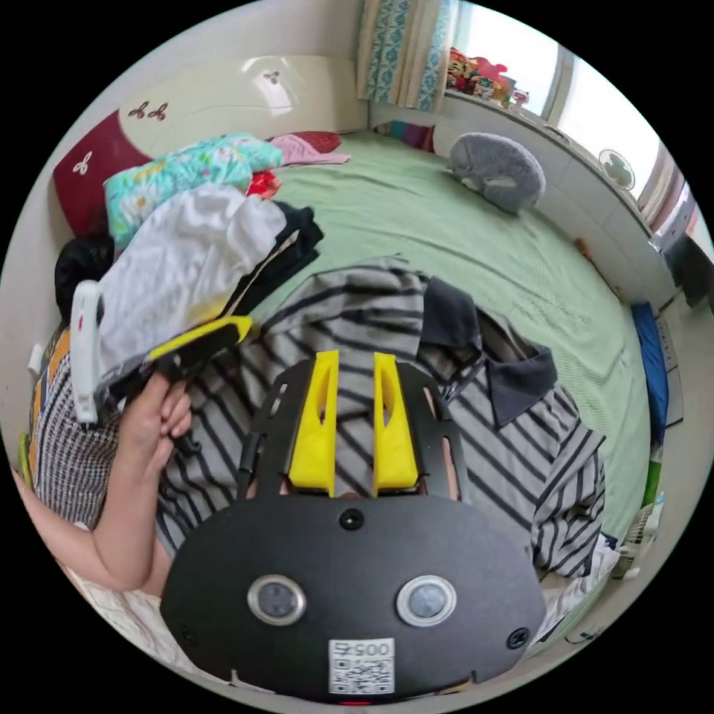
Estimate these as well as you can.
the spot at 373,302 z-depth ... 25.3 cm
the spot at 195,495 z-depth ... 18.7 cm
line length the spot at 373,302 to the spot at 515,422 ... 25.7 cm
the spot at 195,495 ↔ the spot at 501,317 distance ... 49.3 cm
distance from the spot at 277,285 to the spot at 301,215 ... 11.0 cm
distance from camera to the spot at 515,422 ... 23.7 cm
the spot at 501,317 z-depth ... 25.8 cm
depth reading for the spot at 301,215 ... 22.6 cm
